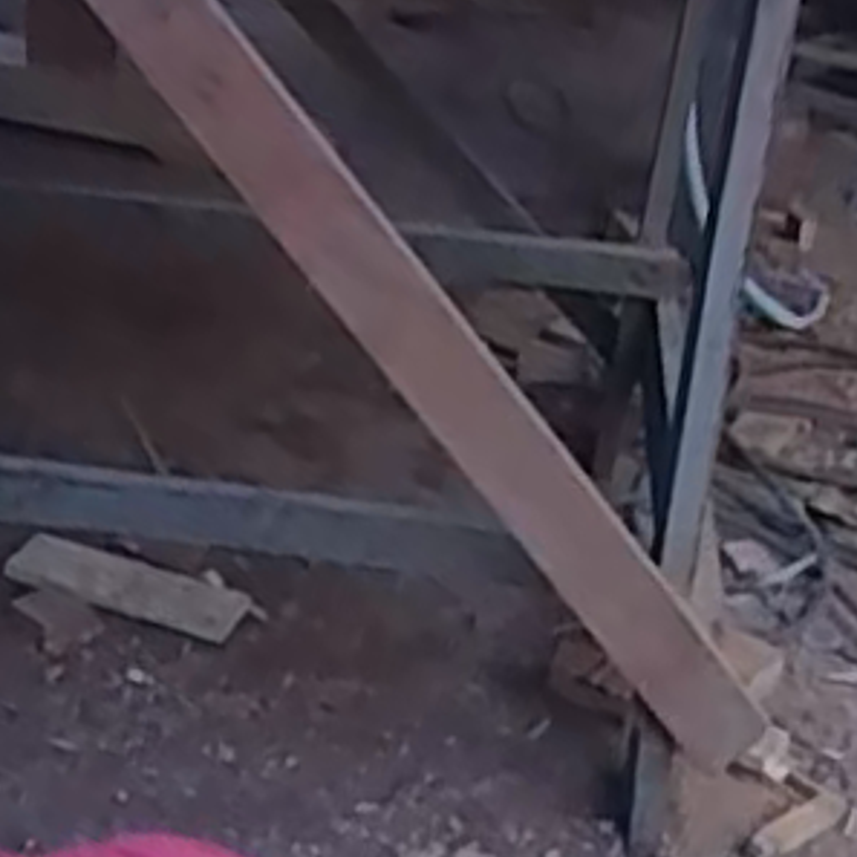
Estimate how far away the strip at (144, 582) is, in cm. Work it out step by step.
Edge pixels: (15, 552), (242, 621)
Physical size ≈ 17.2 cm
Apparent size = sqrt((242 - 15)^2 + (621 - 552)^2) = 237 px
Focal length ≈ 1640 px
Distance from the camera = focal length * physical size / apparent size = 1640 * 17.2 / 237 = 119.0 cm
